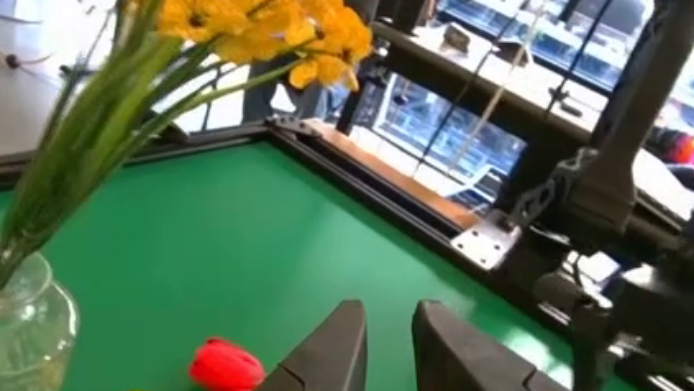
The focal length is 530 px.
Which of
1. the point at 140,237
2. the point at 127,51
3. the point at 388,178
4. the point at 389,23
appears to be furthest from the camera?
the point at 389,23

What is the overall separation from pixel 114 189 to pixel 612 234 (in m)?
0.474

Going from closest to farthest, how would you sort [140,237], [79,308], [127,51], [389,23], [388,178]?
[127,51], [79,308], [140,237], [388,178], [389,23]

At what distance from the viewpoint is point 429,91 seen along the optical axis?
1.005m

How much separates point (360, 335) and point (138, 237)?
1.296 ft

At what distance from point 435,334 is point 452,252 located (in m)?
0.541

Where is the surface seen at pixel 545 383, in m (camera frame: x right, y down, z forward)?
(0.026, 0.025, 0.069)

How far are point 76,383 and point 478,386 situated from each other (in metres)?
0.306

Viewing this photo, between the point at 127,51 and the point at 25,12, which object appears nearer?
the point at 127,51

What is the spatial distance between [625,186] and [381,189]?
0.289 m

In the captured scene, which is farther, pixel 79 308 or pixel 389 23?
pixel 389 23

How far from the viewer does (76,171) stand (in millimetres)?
211

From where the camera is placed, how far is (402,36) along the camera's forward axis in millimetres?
1005

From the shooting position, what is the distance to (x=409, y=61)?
101.9 centimetres

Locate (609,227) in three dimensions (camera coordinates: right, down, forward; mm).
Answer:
(251, 31, 514)

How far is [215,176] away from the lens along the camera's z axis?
1.908 ft

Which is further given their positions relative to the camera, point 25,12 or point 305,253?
point 25,12

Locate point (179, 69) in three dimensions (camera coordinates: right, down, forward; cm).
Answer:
(-6.5, -4.8, 20.7)

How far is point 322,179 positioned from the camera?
68.0 centimetres

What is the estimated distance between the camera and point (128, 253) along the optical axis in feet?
1.368

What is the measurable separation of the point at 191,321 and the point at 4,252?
0.592 feet

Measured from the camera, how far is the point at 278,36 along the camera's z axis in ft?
0.712

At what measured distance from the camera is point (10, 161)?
0.438 meters
